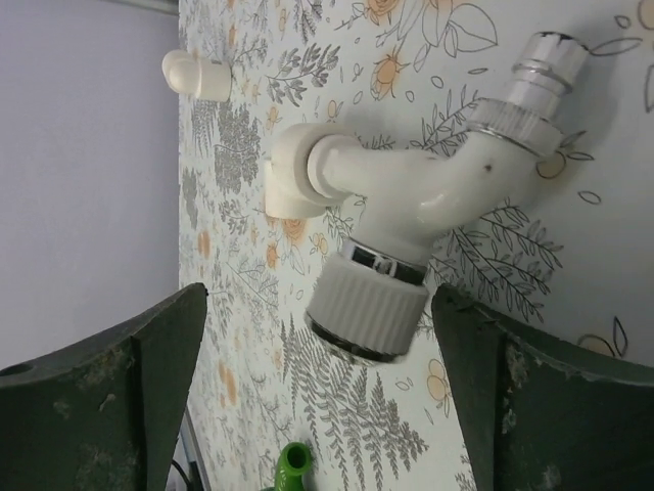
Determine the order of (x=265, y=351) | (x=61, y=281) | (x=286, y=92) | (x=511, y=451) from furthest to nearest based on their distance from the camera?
(x=61, y=281) > (x=265, y=351) > (x=286, y=92) > (x=511, y=451)

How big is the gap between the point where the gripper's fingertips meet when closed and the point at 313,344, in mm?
115

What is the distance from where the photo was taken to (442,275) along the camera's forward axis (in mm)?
152

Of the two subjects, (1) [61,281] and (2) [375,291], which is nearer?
(2) [375,291]

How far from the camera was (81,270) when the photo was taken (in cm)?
71.1

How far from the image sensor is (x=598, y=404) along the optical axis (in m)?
0.062

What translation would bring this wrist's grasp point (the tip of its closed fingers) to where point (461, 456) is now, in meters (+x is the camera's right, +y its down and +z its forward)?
(0.054, 0.062, 0.001)

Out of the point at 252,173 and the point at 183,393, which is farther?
the point at 252,173

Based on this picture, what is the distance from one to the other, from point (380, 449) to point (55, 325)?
734 mm

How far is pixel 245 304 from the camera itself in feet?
1.244

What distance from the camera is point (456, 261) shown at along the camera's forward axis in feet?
0.480

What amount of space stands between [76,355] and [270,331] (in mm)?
243

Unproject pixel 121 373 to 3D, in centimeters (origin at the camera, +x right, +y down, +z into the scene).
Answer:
(-4.5, 2.8, 8.7)

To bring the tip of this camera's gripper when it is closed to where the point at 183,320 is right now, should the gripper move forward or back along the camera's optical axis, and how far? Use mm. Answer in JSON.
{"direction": "back", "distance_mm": 25}

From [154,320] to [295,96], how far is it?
7.59 inches

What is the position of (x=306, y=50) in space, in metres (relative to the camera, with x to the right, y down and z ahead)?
(-0.012, -0.120, 0.243)

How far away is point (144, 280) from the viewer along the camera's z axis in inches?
30.24

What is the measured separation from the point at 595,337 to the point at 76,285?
80.1 centimetres

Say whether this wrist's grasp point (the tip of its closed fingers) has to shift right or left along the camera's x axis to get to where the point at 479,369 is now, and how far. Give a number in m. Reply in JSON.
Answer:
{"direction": "right", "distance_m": 0.044}

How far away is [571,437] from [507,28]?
0.115 metres

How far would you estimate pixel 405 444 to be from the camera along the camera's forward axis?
178 mm

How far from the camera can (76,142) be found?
2.137 ft

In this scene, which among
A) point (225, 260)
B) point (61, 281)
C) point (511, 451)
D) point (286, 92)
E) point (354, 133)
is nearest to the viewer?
point (511, 451)

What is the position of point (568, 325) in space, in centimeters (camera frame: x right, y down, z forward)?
(6.8, 2.2, 11.1)

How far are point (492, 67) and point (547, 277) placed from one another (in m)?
0.069

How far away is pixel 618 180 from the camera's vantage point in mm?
98

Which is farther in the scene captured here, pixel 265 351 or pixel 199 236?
pixel 199 236
